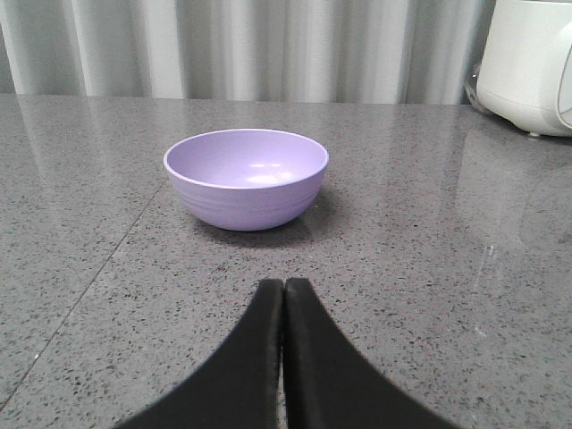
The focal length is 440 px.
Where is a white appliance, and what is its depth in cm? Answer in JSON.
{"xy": [527, 63], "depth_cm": 55.6}
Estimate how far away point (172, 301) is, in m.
0.288
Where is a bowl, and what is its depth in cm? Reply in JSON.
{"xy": [245, 177], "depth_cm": 42.3}
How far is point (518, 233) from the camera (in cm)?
37.1
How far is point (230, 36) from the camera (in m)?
0.737
